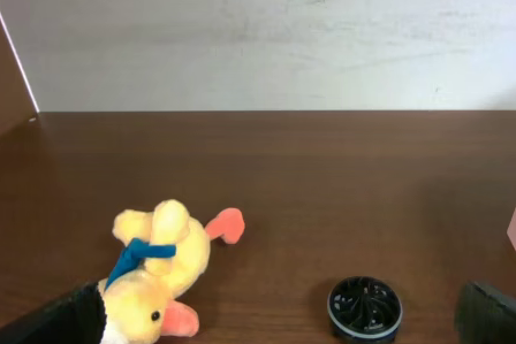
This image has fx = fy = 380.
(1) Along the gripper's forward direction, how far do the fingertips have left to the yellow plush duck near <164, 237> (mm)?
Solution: 156
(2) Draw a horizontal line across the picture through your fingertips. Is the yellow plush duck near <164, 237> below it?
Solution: No.
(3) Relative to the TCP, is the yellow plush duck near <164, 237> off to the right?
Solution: No.
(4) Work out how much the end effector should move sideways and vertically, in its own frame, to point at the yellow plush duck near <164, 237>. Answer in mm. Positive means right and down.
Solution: (-88, 94)
